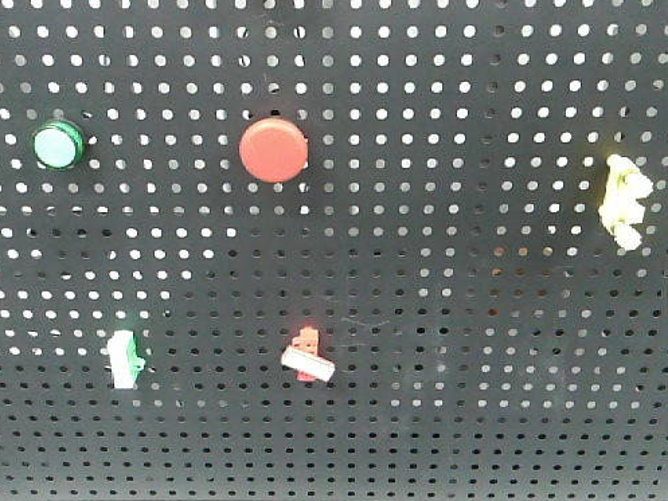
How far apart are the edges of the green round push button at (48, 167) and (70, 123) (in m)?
0.03
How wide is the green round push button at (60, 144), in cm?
3.1
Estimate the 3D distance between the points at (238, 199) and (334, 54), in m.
0.11
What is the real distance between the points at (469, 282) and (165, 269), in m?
0.20
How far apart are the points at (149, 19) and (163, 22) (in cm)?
0.8
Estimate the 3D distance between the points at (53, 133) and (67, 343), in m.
0.16
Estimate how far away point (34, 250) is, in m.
0.43
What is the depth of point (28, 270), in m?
0.44
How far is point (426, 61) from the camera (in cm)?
37.5
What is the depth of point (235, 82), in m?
0.38
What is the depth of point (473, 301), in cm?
44.9
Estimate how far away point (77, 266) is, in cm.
43.6
